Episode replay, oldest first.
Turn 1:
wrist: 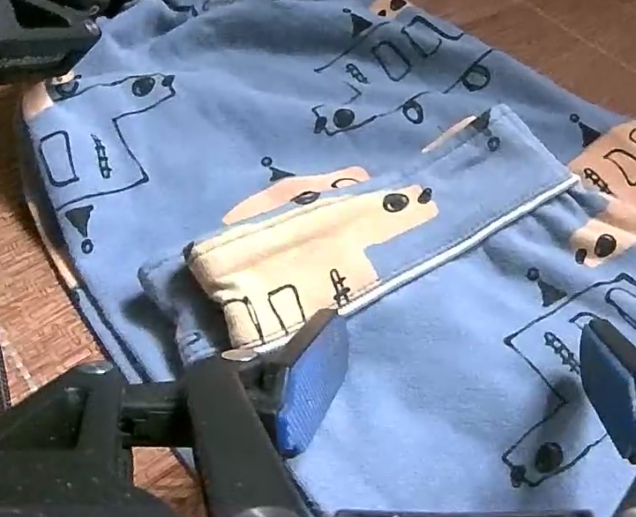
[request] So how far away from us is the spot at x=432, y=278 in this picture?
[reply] 18 cm
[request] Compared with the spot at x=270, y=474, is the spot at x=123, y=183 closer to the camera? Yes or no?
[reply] no
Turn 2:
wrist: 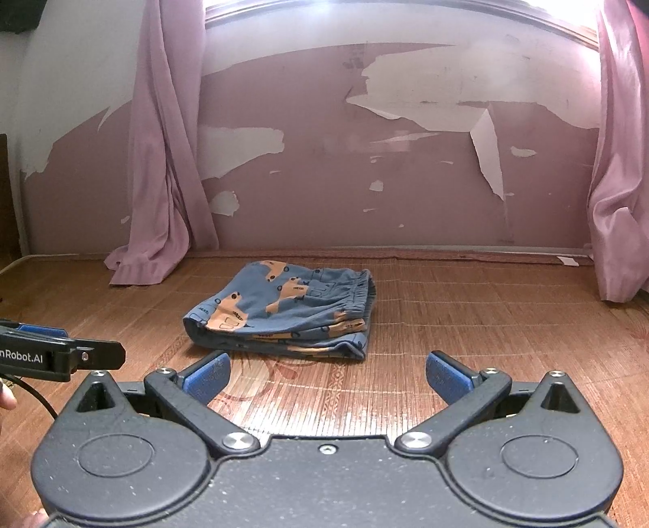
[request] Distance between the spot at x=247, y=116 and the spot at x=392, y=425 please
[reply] 67 cm
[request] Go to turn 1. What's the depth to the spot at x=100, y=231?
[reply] 20 cm
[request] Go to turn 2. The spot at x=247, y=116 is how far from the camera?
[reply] 60 cm
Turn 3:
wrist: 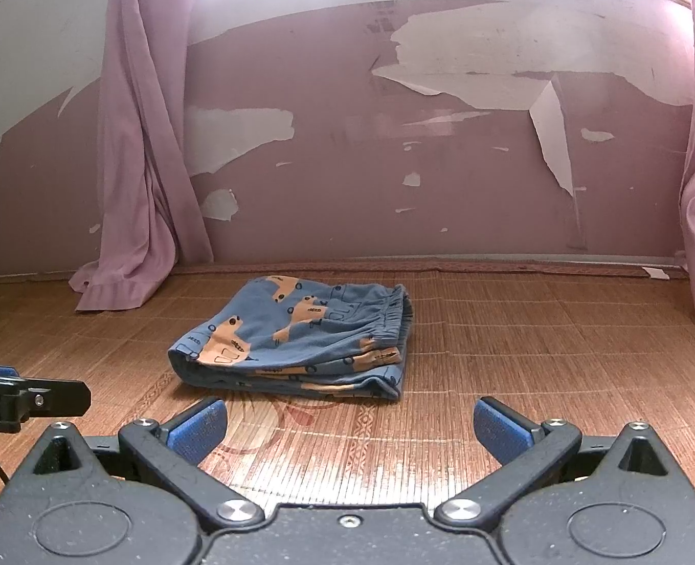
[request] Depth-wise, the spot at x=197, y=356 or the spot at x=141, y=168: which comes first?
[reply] the spot at x=197, y=356
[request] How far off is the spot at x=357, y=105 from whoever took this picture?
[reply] 60 cm
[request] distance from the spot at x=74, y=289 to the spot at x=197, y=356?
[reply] 50 cm
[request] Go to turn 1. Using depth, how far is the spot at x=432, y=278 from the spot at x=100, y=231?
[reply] 10 cm
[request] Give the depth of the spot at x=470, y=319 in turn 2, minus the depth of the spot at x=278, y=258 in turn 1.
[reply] 23 cm
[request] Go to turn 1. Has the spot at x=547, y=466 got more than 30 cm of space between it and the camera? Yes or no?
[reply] no
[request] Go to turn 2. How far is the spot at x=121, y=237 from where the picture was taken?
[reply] 75 cm
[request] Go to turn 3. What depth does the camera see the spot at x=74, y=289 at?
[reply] 64 cm
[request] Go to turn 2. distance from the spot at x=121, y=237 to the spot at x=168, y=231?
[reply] 30 cm
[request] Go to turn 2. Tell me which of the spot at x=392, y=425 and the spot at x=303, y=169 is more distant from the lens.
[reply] the spot at x=303, y=169
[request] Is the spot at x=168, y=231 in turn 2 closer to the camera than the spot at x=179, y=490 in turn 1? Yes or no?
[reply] no
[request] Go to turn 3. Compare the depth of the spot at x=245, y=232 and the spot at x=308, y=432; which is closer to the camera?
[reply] the spot at x=308, y=432
